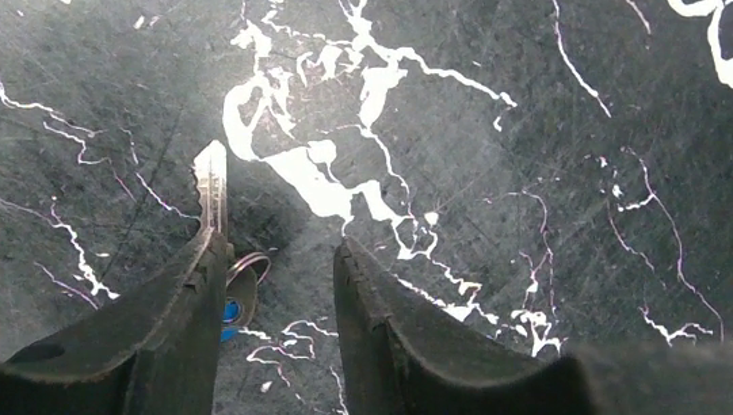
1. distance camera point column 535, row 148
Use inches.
About 7.7 in.
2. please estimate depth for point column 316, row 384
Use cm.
About 18.7 cm.
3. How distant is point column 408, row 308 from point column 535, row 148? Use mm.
About 116 mm.
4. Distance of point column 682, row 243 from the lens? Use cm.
About 23.9 cm.
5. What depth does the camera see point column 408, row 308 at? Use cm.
About 9.6 cm.
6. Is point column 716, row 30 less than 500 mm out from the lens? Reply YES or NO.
YES.
